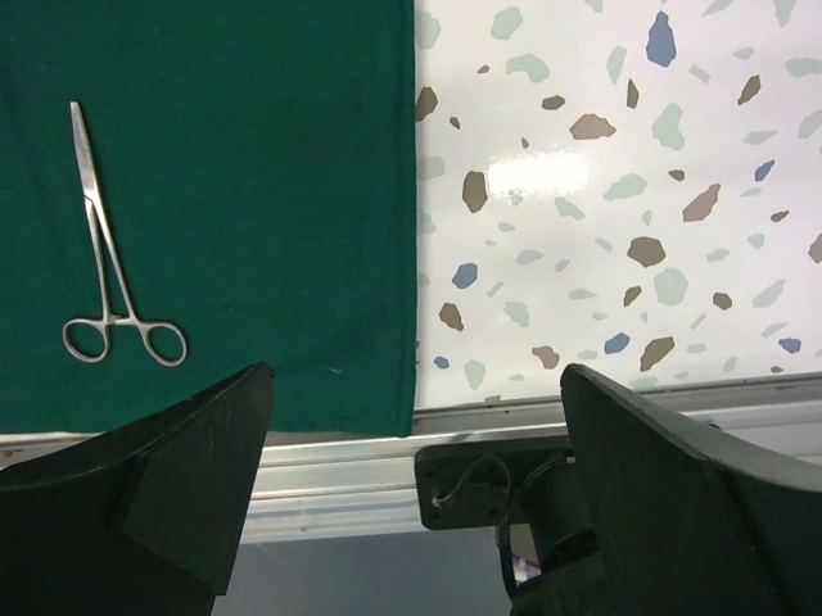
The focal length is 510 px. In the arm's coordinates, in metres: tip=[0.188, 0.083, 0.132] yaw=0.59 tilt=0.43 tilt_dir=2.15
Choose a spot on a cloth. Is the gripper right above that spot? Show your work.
Cloth: pixel (249, 122)
Spot straight below the gripper: (417, 248)
Offset right in the picture ≈ -0.077 m
Offset up in the picture ≈ 0.061 m
Picture right, in the arm's axes = (cos(yaw), sin(yaw)) = (cos(0.59), sin(0.59)) = (0.831, 0.556)
Picture up, in the arm's axes = (-sin(yaw), cos(yaw)) = (-0.556, 0.831)
Move = offset right × picture right + offset up × picture up = -0.077 × (0.831, 0.556) + 0.061 × (-0.556, 0.831) = (-0.098, 0.008) m
New position = tip + move = (0.188, 0.083) + (-0.098, 0.008) = (0.090, 0.091) m
Length of the move = √((-0.098)² + 0.008²) = 0.098 m
Lined up (within 0.02 m)? 0.098 ≥ 0.02, so no
